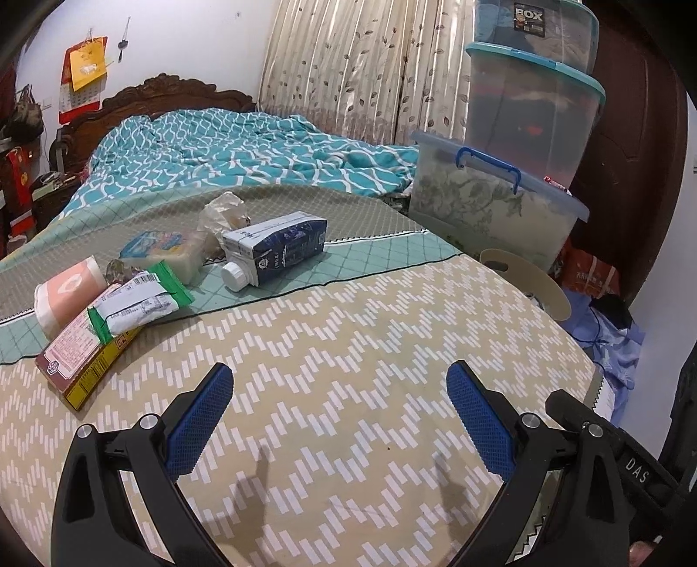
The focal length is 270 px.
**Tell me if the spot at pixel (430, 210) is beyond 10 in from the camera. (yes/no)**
yes

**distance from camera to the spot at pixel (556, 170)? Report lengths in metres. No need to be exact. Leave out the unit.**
0.41

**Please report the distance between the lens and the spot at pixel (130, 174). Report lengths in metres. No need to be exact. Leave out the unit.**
0.73

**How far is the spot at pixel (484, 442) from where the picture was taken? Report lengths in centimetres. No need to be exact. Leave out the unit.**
7

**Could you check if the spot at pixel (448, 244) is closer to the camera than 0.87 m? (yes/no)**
yes

